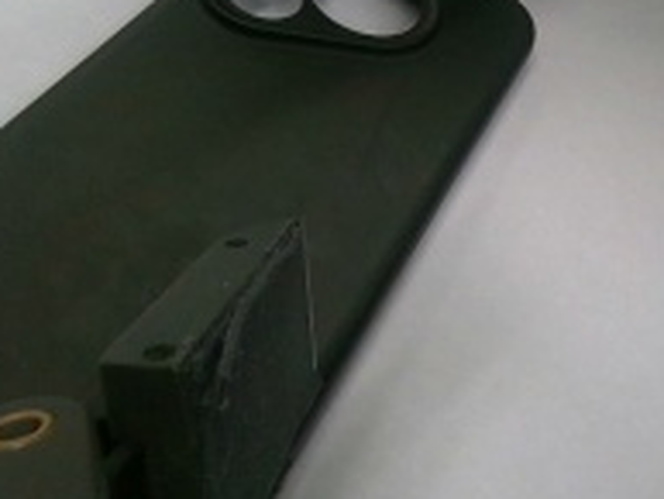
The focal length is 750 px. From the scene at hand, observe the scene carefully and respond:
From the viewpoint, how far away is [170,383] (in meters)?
0.069

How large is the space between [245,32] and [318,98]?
0.022 meters

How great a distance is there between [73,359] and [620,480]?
0.355ft

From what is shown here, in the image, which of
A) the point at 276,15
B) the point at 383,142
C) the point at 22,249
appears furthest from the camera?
the point at 276,15

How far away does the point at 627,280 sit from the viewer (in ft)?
0.576

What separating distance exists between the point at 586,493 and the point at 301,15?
0.410ft

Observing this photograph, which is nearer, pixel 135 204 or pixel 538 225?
pixel 135 204

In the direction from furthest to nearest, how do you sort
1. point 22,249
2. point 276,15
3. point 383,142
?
point 276,15 > point 383,142 > point 22,249

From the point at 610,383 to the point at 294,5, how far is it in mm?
120

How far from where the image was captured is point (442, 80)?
179mm

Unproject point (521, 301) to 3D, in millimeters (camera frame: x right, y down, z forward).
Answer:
(43, 12, 167)

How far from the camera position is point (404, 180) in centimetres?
16.3

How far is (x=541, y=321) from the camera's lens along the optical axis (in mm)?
165

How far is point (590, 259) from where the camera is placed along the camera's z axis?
176 mm

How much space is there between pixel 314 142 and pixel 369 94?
20 mm

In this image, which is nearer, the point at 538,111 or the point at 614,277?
the point at 614,277

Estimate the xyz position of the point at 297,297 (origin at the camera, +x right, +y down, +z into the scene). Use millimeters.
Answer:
(-4, 6, 98)

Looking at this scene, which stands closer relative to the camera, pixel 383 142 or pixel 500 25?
pixel 383 142

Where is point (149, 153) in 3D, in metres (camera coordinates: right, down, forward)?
(-0.034, -0.019, 0.156)

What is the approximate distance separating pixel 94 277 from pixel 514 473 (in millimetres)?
87

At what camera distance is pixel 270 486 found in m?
0.088

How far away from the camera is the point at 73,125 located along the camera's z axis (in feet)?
0.513

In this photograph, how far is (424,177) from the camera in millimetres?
165
